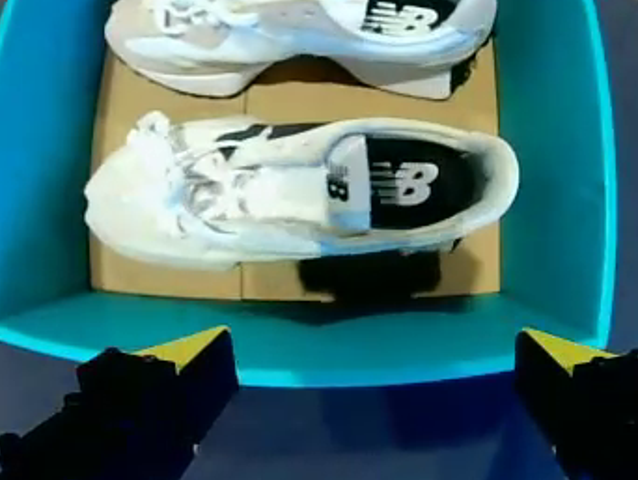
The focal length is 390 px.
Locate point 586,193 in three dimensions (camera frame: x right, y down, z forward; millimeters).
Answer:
(148, -23, 180)

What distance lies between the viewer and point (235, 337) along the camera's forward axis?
21.8 cm

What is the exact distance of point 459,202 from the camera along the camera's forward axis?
250mm

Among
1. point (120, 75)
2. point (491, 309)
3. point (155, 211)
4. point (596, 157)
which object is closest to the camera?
point (596, 157)

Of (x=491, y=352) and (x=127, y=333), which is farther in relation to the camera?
(x=127, y=333)

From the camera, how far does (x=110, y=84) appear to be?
11.67 inches

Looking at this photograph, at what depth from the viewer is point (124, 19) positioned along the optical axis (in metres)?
0.228

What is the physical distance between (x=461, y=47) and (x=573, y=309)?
0.580ft

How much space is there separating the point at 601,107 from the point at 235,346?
9.23 inches

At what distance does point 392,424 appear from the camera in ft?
1.043

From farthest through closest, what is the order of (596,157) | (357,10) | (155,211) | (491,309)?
1. (491,309)
2. (155,211)
3. (357,10)
4. (596,157)

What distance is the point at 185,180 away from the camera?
0.717ft

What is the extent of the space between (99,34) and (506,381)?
18.99 inches

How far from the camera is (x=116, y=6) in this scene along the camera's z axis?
23.0cm

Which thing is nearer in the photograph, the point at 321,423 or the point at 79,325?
the point at 79,325

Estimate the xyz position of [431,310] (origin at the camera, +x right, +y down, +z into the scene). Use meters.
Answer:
(0.077, 0.051, 0.264)

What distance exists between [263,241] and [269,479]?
0.261 m

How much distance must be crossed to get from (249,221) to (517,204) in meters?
0.197

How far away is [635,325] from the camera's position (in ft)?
1.005

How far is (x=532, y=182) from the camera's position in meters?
0.243

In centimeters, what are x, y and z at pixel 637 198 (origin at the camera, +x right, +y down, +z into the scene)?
(31.7, -3.2, 29.8)

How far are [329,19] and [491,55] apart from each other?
183mm

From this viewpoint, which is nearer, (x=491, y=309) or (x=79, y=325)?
(x=79, y=325)
